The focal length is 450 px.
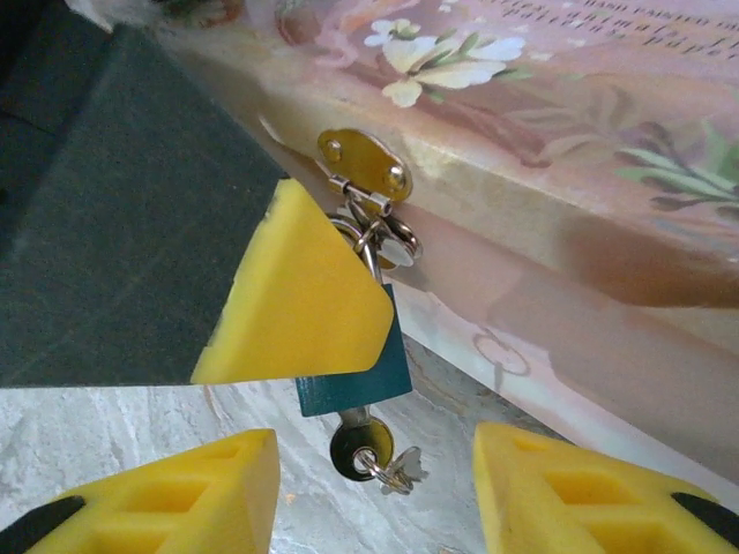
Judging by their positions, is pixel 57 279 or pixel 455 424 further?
pixel 455 424

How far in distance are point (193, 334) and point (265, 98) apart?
0.056 m

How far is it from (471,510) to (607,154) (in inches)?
5.76

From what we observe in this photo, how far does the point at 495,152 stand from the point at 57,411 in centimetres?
27.7

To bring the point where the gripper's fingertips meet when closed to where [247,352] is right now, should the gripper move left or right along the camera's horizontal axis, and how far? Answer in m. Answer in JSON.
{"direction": "left", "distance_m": 0.020}

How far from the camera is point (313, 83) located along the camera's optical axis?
3.47 inches

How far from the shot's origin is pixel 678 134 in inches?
2.70

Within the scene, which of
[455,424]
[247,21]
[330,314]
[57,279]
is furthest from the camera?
[455,424]

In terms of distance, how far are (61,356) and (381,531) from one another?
15.2 centimetres

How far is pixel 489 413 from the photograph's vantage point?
17.9 centimetres

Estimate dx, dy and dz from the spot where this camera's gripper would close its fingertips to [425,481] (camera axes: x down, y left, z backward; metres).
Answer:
(0.045, -0.020, -0.084)

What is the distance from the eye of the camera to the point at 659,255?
2.39 inches

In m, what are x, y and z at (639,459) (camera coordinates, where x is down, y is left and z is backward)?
(0.047, -0.069, -0.115)

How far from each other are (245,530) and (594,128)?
86 mm

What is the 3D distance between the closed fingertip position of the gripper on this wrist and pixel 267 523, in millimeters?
25

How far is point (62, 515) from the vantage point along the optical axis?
6.1 cm

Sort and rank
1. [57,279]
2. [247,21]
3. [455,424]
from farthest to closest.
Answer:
[455,424]
[247,21]
[57,279]

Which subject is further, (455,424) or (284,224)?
(455,424)

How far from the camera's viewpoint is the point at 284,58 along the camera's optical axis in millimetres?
95

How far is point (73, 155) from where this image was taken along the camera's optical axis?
0.201 ft

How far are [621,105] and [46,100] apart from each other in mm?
89

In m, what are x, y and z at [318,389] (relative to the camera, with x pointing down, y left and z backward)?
(0.023, 0.011, -0.093)

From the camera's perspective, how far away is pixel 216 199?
0.066 meters

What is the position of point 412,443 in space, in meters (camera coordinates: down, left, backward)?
(0.068, -0.017, -0.183)

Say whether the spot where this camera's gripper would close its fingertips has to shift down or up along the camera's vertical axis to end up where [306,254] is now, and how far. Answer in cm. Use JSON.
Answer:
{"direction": "up", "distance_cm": 3.9}

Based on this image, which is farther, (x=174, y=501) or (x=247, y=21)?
(x=247, y=21)

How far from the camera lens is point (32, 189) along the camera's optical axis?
0.060 meters
